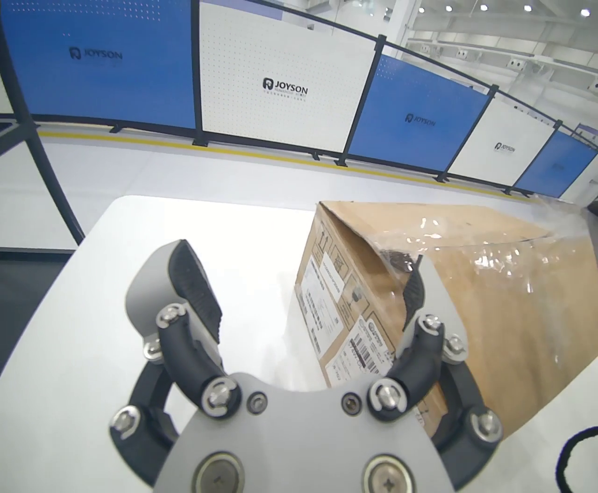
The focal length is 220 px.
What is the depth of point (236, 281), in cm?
35.1
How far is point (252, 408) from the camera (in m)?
0.06
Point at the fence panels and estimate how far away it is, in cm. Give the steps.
Position in the image: (285, 71)
Endpoints: (200, 63), (362, 94)
Apparent size = √((362 - 200)² + (94 - 63)²) = 165 px
Actual size ≈ 146.1 cm
Distance = focal length · actual size / apparent size = 220 · 146.1 / 165 = 194.8 cm
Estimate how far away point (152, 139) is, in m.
1.99
